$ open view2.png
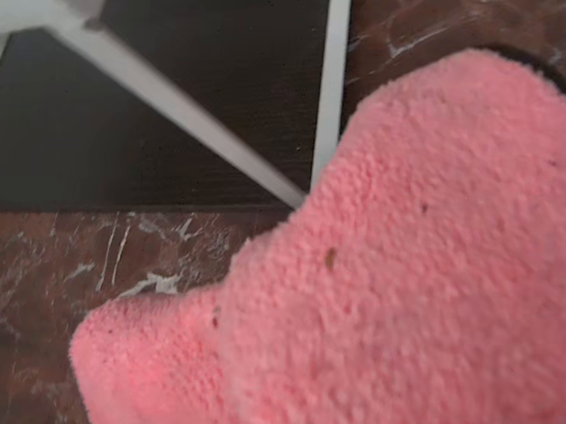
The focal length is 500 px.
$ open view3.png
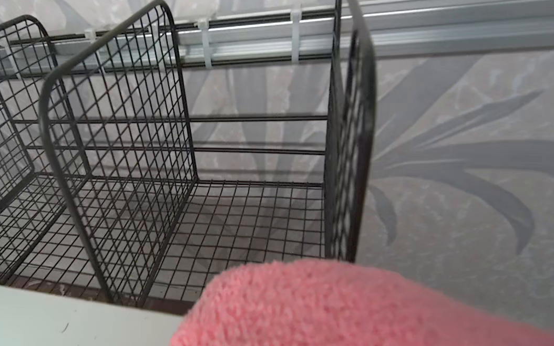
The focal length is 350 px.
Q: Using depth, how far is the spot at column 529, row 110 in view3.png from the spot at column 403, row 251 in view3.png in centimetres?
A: 18.8
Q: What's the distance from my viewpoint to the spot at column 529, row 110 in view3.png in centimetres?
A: 35.3
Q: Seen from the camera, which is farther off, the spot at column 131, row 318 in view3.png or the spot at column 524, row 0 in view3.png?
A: spot at column 524, row 0 in view3.png
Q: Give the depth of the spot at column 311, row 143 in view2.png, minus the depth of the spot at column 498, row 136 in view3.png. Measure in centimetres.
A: -10.1
